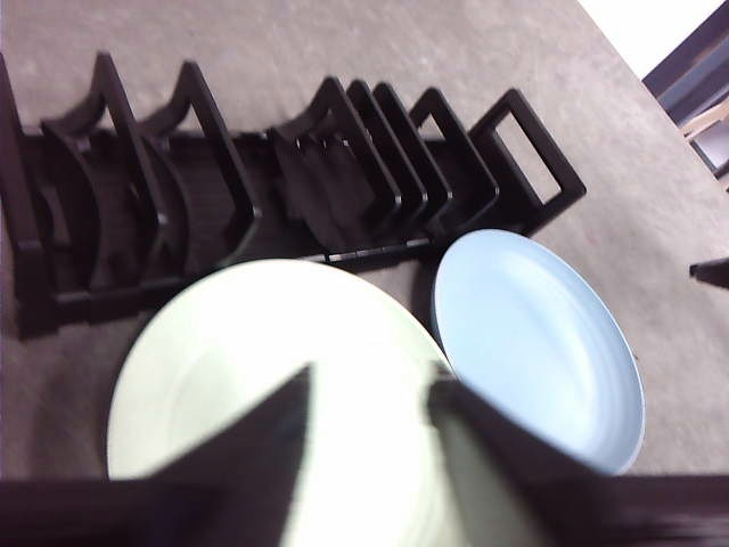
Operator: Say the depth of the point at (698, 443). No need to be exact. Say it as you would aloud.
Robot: Forty-six centimetres
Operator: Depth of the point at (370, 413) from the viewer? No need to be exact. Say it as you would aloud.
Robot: Thirty-two centimetres
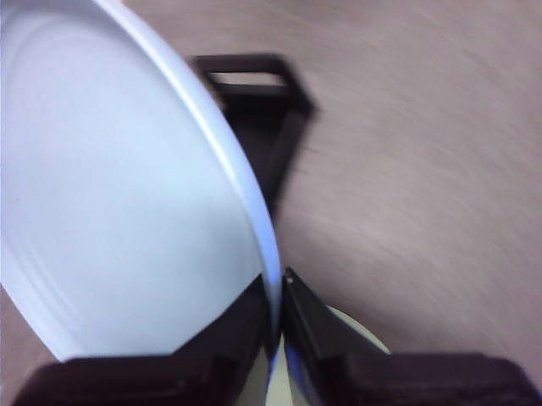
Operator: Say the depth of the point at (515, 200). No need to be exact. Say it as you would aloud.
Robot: Twenty-seven centimetres
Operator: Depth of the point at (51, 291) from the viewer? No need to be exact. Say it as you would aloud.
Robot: Twenty-two centimetres
